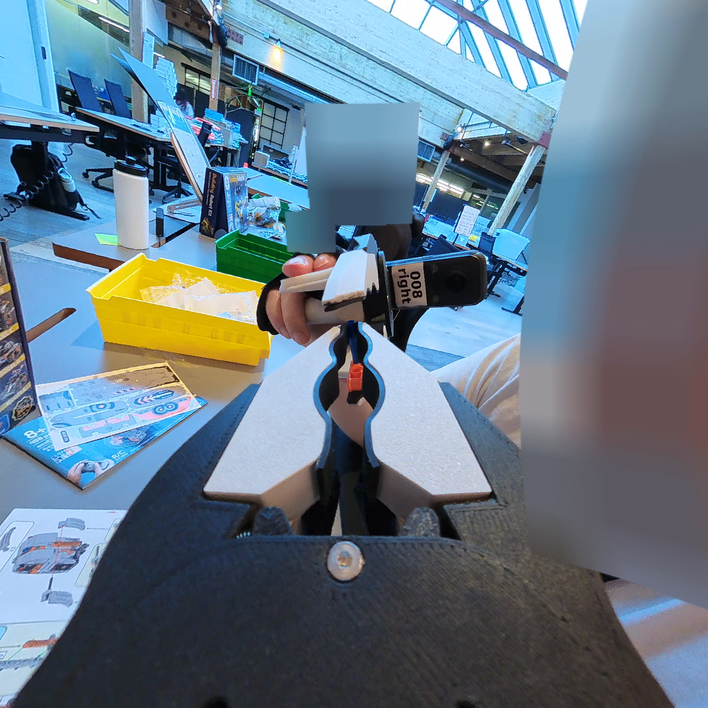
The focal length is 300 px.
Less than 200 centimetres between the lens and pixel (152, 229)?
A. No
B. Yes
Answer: B
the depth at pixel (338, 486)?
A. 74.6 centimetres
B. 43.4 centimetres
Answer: B
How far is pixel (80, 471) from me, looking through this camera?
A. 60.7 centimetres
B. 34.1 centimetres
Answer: B
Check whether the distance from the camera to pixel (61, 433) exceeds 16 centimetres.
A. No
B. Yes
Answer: B
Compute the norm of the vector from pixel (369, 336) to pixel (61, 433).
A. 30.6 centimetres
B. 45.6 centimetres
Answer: B
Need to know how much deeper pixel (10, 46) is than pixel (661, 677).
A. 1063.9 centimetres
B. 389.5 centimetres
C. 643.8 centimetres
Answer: B
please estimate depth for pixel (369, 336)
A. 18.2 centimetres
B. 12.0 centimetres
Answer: B
